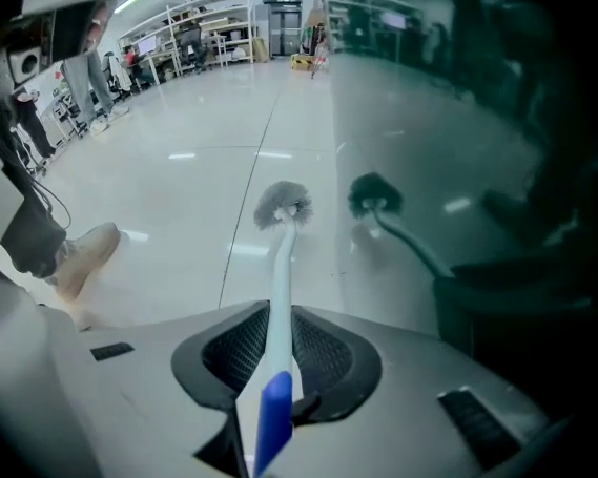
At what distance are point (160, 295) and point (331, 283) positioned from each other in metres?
0.367

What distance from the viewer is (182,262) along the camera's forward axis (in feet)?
0.980

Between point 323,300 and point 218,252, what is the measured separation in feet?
0.788

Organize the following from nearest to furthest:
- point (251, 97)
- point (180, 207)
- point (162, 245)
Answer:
1. point (162, 245)
2. point (180, 207)
3. point (251, 97)

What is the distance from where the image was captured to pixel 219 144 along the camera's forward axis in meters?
0.473

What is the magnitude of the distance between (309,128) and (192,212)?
0.549m

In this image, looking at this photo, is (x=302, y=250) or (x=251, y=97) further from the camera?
(x=251, y=97)

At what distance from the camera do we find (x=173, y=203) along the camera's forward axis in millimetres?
351

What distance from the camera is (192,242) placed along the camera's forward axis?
1.047 feet

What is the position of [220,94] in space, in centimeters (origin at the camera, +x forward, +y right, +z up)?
(76.9, -54.0, 102.1)

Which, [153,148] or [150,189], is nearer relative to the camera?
[150,189]

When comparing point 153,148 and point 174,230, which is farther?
point 153,148

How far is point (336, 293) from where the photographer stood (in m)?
0.319

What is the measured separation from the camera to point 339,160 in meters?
0.479

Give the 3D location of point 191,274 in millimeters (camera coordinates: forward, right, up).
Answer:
(291, -224, -81)

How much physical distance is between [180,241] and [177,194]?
0.500ft

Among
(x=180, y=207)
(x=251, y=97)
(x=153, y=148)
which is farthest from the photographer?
(x=251, y=97)

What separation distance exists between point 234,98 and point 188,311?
3.707ft

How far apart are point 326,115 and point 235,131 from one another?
1.470 feet

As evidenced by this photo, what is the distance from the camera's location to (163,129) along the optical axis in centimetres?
53.9

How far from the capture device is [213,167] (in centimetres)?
41.6

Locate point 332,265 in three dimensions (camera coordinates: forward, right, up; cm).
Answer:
(34.0, 7.2, -5.7)

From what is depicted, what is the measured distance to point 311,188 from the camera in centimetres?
41.1
